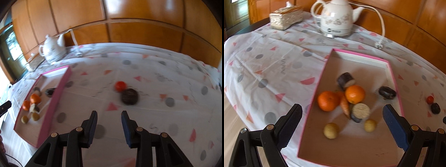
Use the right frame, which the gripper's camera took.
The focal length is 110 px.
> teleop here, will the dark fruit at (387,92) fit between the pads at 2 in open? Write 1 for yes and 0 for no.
1
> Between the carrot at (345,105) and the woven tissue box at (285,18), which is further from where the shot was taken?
The woven tissue box.
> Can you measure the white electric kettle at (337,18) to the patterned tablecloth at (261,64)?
12.8 in.
